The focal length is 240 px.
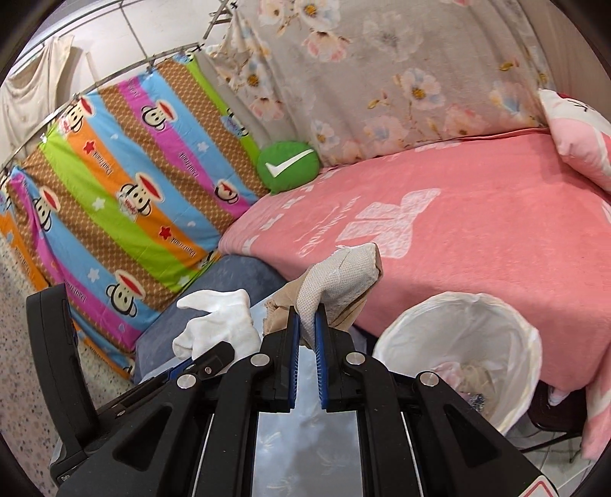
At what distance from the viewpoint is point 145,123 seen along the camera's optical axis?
0.815 m

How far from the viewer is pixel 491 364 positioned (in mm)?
314

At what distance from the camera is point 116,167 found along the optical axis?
29.40 inches

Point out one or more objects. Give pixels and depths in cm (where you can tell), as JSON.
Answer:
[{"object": "striped monkey-print cloth", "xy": [126, 199], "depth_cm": 81.0}, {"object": "white-lined trash bin", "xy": [458, 352], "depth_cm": 38.1}, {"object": "beige stocking", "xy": [344, 275]}, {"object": "floral cloth", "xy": [382, 77], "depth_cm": 66.9}]

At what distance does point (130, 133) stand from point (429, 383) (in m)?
1.278

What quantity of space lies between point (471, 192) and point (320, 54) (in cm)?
80.9

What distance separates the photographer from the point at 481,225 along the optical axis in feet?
1.200

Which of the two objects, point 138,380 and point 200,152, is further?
point 200,152

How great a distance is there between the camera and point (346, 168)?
1088mm

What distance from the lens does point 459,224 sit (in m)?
0.406

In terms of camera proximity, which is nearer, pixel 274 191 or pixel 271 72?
pixel 271 72

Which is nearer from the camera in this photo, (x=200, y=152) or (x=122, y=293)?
(x=122, y=293)

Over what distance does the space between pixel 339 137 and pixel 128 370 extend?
1.599 metres

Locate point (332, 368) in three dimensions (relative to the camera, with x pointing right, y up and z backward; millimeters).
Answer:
(9, -40, -78)

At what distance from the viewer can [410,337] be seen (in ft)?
1.197

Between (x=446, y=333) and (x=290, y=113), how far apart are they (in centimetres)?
119.9

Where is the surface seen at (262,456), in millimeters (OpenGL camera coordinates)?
(-71, -316, -273)

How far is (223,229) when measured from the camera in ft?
3.957
